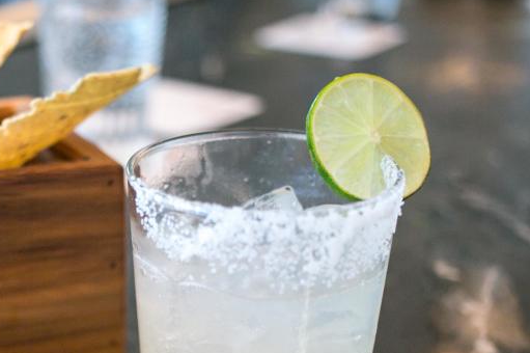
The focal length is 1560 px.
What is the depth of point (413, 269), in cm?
72.4
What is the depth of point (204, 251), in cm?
46.4
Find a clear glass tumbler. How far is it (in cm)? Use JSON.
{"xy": [254, 323], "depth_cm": 47.2}
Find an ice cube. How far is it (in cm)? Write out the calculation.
Position in the image: (276, 200)
Edges: (243, 202), (299, 199)
Size in pixels = √((299 − 243)² + (202 − 199)²) = 56 px
Real size ≈ 1.8 cm
Depth = focal length × real size ÷ size in pixels = 1560 × 1.8 ÷ 56 = 50.1 cm
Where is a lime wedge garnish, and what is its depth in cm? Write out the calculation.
Position in the image: (366, 135)
Edges: (318, 92), (421, 184)
Size in pixels = √((421 − 318)² + (184 − 92)²) = 138 px
Real size ≈ 4.2 cm
Depth = focal length × real size ÷ size in pixels = 1560 × 4.2 ÷ 138 = 47.5 cm
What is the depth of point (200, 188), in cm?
52.3
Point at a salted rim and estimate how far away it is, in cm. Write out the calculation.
Position in the image: (232, 209)
Edges: (124, 165), (402, 188)
Size in pixels = √((402 − 124)² + (188 − 165)²) = 279 px
Real size ≈ 8.4 cm
Depth = focal length × real size ÷ size in pixels = 1560 × 8.4 ÷ 279 = 47.0 cm
